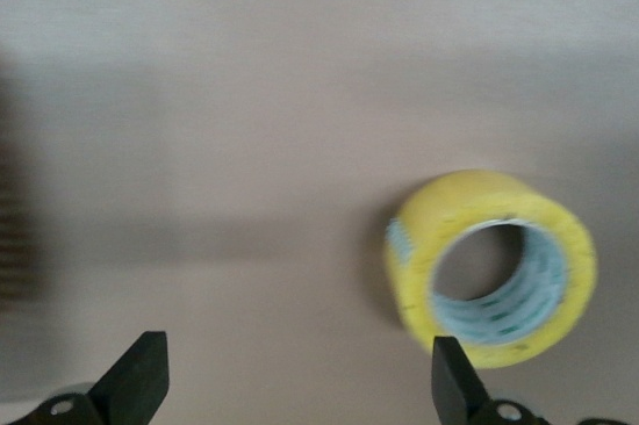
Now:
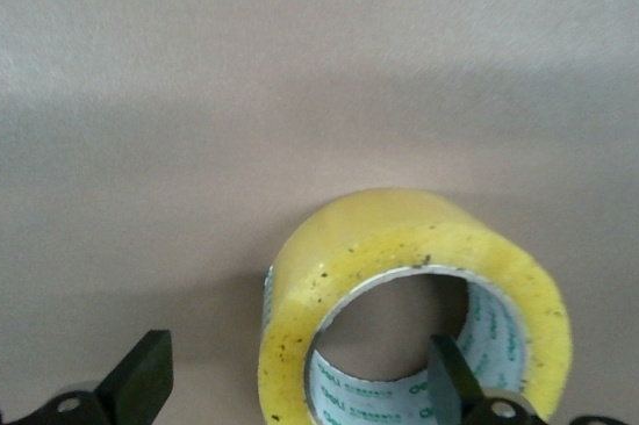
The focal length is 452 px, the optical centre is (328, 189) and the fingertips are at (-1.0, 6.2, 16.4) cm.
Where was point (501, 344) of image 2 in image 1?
[547, 274]
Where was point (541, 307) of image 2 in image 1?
[578, 249]
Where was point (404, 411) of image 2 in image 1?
[479, 316]
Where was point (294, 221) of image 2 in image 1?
[409, 188]
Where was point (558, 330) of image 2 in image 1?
[588, 264]
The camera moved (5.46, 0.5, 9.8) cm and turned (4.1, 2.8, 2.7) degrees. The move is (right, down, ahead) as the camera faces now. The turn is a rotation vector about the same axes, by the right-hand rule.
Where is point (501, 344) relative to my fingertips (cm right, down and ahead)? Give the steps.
Match in image 1: (547, 274)
Lens distortion: small
With the camera's turn undone = (547, 274) rotated by (-4.1, -2.8, -2.7) degrees = (528, 296)
Parallax in y = 296 − 344 = -48 px
Pixels from centre = 296 − 189 = 107 px
Depth = (focal length × move down − pixels from centre × move ahead) ÷ parallax = (452 × 0.5 − 107 × 9.8) ÷ (-48) = (226 − 1048.6) ÷ (-48) = -822.6 ÷ (-48) = 17.1 cm
Right of the camera = (x − centre x) × depth ÷ focal length = (501 − 328) × 17.1 ÷ 452 = 6.5 cm
Down from the camera = (y − centre y) × depth ÷ focal length = (344 − 189) × 17.1 ÷ 452 = 5.9 cm
From the fingertips = (right, down, depth) − fingertips = (6.5, 5.9, 17.1) − (-1.0, 6.2, 16.4) = (7.5, -0.3, 0.7) cm
Would closing now pinch that exact spot? no
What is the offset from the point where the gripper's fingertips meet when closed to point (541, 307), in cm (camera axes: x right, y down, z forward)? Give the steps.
Match in image 1: (578, 249)
Lens distortion: small
With the camera's turn undone = (578, 249) rotated by (-4.1, -2.8, -2.7) degrees = (556, 269)
Parallax in y = 269 − 307 = -38 px
Pixels from centre = 269 − 189 = 80 px
Depth = (focal length × move down − pixels from centre × move ahead) ÷ parallax = (452 × 0.5 − 80 × 9.8) ÷ (-38) = (226 − 784) ÷ (-38) = -558 ÷ (-38) = 14.7 cm
Right of the camera = (x − centre x) × depth ÷ focal length = (541 − 328) × 14.7 ÷ 452 = 6.9 cm
Down from the camera = (y − centre y) × depth ÷ focal length = (307 − 189) × 14.7 ÷ 452 = 3.8 cm
From the fingertips = (right, down, depth) − fingertips = (6.9, 3.8, 14.7) − (-1.0, 6.2, 16.4) = (7.9, -2.4, -1.7) cm
Would closing now pinch that exact spot? no
